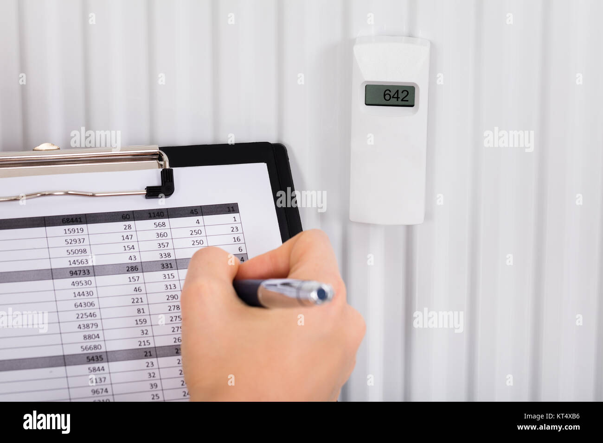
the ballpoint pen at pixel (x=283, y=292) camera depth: 274 mm.
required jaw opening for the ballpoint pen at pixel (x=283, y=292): 13 mm.
